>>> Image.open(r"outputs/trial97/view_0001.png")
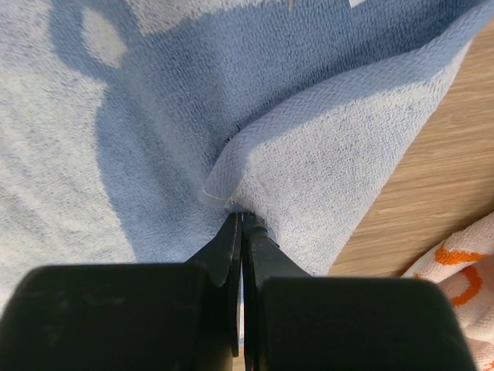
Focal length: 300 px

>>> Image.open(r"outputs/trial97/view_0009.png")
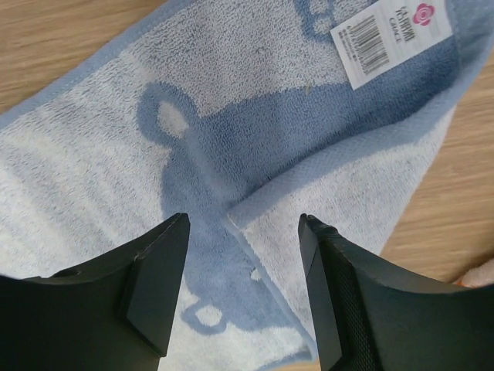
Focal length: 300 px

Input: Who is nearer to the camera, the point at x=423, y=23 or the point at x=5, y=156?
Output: point at x=423, y=23
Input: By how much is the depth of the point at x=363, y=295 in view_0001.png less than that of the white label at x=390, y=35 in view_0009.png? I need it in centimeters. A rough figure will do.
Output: 11
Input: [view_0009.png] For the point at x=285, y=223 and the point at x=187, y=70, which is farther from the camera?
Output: point at x=285, y=223
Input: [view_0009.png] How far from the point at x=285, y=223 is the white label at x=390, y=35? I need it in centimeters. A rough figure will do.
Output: 11
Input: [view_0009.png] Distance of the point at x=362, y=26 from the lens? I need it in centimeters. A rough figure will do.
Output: 14
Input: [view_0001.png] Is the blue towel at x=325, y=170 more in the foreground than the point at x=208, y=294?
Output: No
